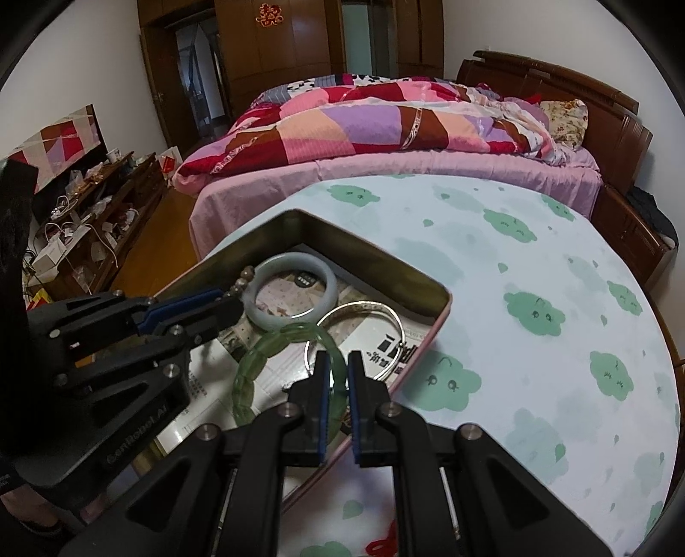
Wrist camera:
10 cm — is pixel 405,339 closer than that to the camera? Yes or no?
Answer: no
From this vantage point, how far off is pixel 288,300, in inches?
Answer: 8.0 in
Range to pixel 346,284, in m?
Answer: 0.209 m
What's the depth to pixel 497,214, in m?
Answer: 0.258 m
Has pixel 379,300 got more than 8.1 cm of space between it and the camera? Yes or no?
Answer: yes
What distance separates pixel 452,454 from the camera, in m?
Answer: 0.063 m
